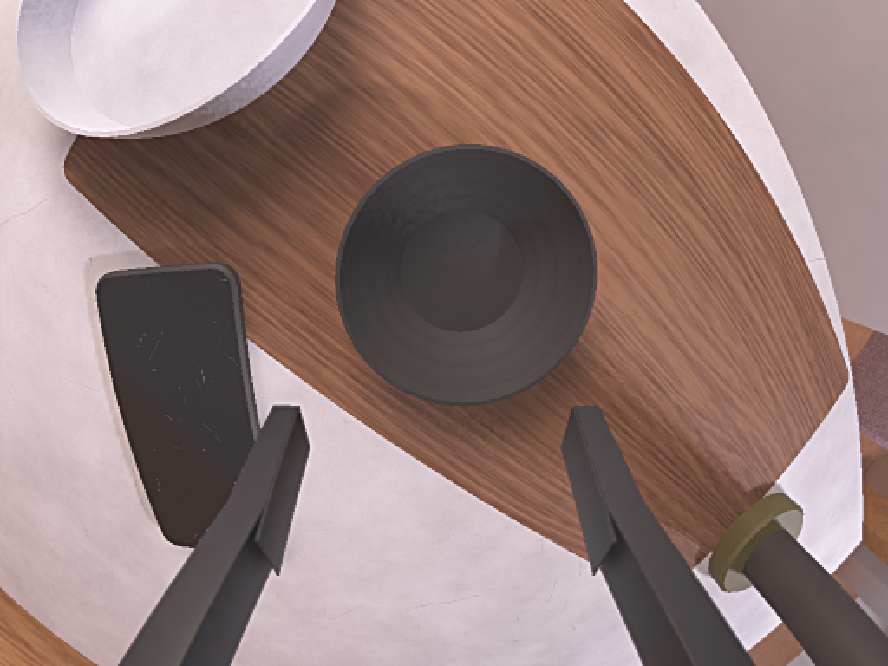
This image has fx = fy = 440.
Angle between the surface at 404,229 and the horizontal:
37 degrees
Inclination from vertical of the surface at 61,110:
5 degrees
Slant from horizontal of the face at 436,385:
53 degrees
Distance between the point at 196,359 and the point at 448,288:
11 cm
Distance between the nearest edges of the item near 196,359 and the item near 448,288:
5 cm
